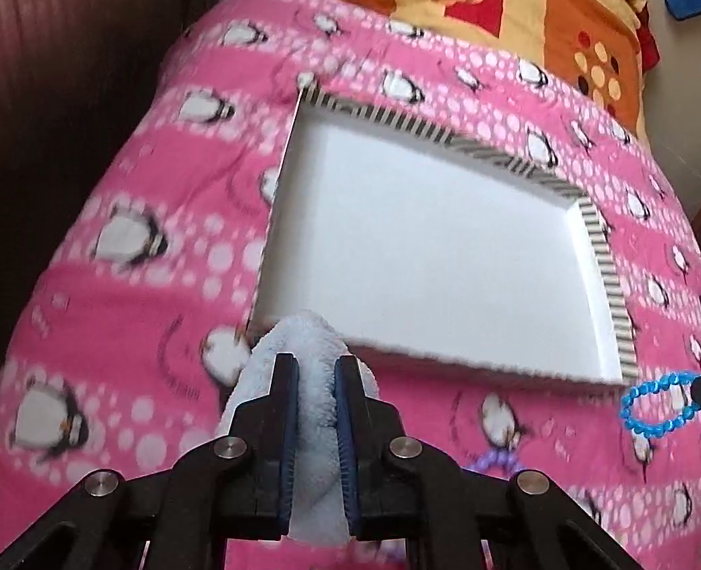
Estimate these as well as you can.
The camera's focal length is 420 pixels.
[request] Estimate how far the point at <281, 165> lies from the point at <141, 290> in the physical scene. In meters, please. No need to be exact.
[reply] 0.13 meters
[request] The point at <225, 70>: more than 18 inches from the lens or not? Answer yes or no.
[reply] no
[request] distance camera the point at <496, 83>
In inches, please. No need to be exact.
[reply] 19 inches
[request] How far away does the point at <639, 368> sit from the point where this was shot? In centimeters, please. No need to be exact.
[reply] 36 centimeters
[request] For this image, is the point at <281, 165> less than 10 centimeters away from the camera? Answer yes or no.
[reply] no
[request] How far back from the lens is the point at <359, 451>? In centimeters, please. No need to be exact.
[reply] 8 centimeters
